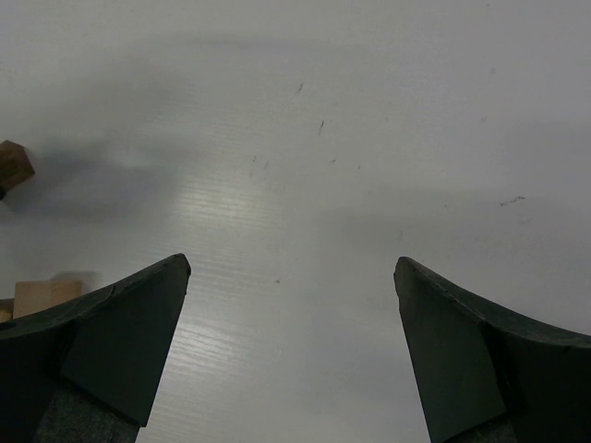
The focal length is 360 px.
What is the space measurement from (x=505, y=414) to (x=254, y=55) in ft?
0.961

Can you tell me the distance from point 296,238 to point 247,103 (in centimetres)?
11.5

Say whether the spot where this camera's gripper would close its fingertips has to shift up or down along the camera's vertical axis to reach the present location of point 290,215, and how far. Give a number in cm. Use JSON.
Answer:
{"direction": "up", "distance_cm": 2.2}

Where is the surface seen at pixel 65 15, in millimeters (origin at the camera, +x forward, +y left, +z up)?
(314, 209, 179)

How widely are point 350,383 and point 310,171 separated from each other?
0.157 m

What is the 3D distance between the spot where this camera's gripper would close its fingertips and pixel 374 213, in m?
0.135

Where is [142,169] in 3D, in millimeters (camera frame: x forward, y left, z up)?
(290, 129, 40)

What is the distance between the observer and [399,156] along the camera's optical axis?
273mm

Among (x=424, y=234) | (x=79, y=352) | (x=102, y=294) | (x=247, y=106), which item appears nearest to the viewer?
(x=79, y=352)

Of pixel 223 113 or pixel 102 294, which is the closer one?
pixel 102 294

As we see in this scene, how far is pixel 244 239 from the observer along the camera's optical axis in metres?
0.276

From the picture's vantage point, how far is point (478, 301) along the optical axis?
9.6cm

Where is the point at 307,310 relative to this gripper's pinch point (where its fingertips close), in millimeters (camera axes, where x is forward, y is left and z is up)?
(116, -9, -48)

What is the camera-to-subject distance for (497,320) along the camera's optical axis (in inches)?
3.21

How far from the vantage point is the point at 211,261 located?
276mm

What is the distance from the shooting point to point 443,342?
0.097 metres

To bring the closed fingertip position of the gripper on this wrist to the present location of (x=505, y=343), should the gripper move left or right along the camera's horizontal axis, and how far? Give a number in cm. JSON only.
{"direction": "right", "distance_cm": 4.3}

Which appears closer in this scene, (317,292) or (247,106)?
(317,292)

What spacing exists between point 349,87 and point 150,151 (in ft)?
0.546

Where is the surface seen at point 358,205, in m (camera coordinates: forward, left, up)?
(0.271, -0.042, 0.011)

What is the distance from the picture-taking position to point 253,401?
0.261 m

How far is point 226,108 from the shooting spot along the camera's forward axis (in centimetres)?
29.0

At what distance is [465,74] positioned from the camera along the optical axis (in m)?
0.275

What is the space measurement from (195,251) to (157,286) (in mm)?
160

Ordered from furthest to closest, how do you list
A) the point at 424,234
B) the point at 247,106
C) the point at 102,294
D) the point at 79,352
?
1. the point at 247,106
2. the point at 424,234
3. the point at 102,294
4. the point at 79,352

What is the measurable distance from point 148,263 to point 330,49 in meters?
0.221

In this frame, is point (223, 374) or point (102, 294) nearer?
point (102, 294)
